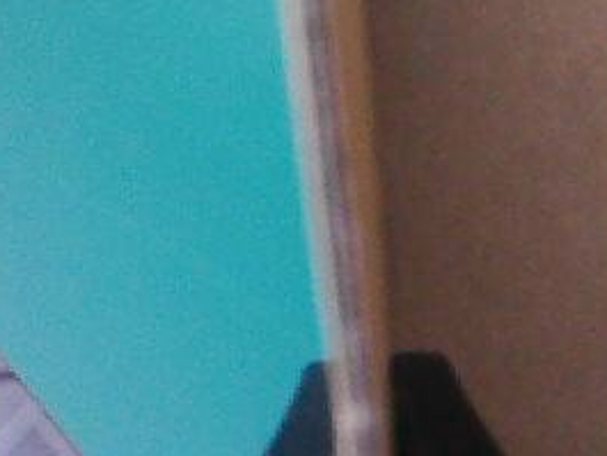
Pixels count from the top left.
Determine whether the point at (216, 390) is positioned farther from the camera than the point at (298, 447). Yep
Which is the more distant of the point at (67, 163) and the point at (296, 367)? point at (67, 163)
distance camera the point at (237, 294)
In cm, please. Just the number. 43.7
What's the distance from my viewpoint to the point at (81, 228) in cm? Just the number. 50.5
